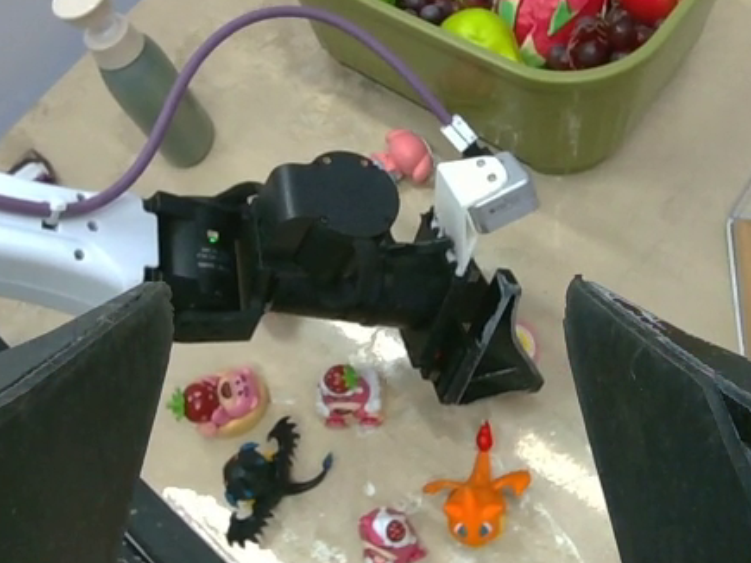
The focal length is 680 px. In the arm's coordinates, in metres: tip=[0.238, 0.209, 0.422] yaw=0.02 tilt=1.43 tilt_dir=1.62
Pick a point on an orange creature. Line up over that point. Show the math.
Orange creature: pixel (473, 508)
Where the gripper would land: (478, 509)
Offset right in the image ≈ -0.003 m
Offset up in the image ≈ 0.001 m
Image right, in the arm's axes = (cos(yaw), sin(yaw)) = (cos(0.02), sin(0.02)) = (1.000, 0.020)
Image up, in the arm's axes = (-sin(yaw), cos(yaw)) = (-0.020, 1.000)
Move = offset right * image right + offset up * image up = -0.003 * (1.000, 0.020) + 0.001 * (-0.020, 1.000) = (-0.003, 0.001) m
Target = tip + move = (0.238, 0.209) + (-0.003, 0.001) = (0.235, 0.210) m
Length of the move = sqrt((-0.003)^2 + 0.001^2) = 0.003 m
Already lined up (within 0.02 m)? 0.003 < 0.02, so yes
